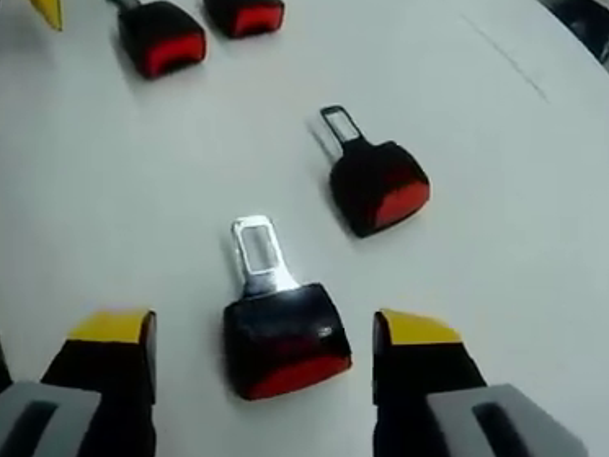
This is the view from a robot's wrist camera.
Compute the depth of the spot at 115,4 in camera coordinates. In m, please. Maybe 0.241 m.
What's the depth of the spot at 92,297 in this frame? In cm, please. Estimated at 14.5 cm.
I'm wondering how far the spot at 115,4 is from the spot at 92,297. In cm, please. approx 27.7 cm
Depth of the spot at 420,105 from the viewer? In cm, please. Approximately 28.7 cm.
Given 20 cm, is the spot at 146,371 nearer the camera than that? Yes.
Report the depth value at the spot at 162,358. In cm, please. It's about 14.6 cm away.
